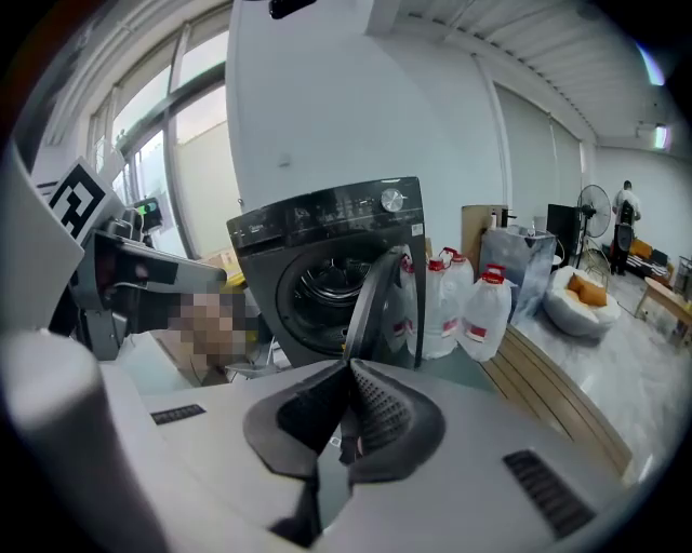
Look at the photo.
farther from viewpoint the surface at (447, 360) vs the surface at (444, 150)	The surface at (444, 150).
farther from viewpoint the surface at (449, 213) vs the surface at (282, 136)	The surface at (449, 213).
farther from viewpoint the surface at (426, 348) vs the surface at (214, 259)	The surface at (214, 259).
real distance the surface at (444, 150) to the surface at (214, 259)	2218mm.
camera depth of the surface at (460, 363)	722mm.
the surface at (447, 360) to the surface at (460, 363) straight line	74mm.
